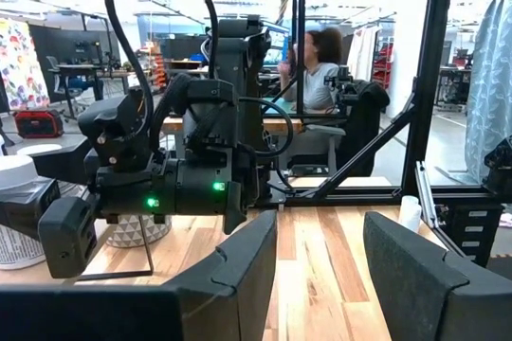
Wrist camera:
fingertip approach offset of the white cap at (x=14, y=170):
6 inches
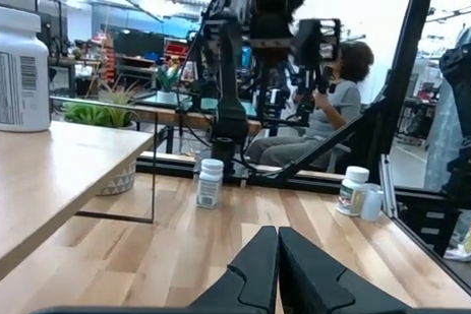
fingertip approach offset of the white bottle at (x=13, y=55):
11 inches
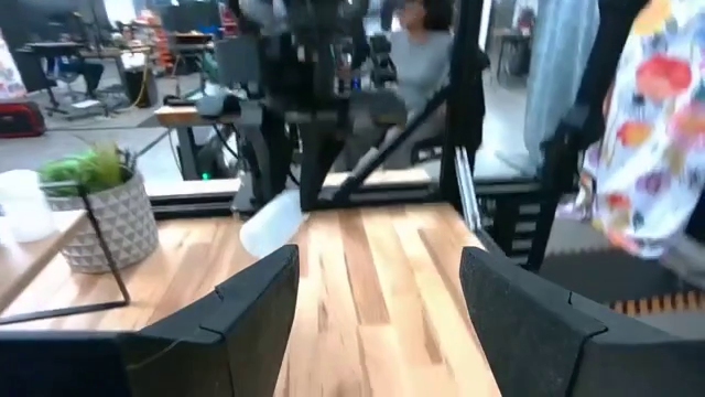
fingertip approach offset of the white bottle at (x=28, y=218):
8 inches
